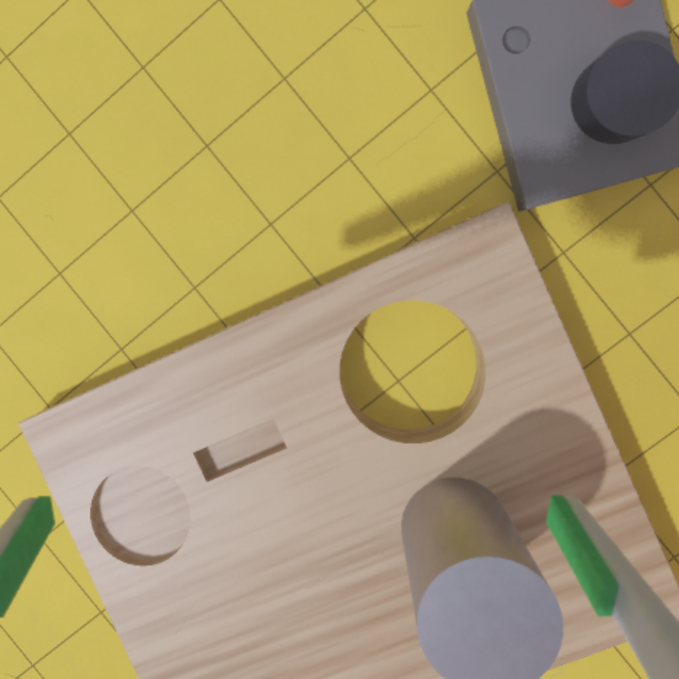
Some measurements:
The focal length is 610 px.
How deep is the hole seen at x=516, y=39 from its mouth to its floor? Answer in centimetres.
0.3 centimeters
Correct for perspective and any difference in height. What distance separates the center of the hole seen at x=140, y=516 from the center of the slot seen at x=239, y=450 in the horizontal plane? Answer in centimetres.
4.1 centimeters
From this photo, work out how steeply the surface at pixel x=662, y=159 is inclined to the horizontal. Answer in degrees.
0°
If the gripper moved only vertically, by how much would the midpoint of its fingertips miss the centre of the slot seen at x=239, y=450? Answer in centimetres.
3.3 centimeters
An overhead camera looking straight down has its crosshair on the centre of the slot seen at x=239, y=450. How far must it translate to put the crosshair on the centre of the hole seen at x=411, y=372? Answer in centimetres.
6.1 centimeters
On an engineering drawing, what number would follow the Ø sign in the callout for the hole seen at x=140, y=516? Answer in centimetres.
3.4 centimeters
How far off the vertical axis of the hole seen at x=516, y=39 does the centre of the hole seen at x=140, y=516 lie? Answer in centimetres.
19.5 centimeters
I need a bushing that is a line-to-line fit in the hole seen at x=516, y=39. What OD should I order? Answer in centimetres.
0.8 centimeters
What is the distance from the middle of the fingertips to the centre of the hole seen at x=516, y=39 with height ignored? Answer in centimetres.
12.6 centimeters
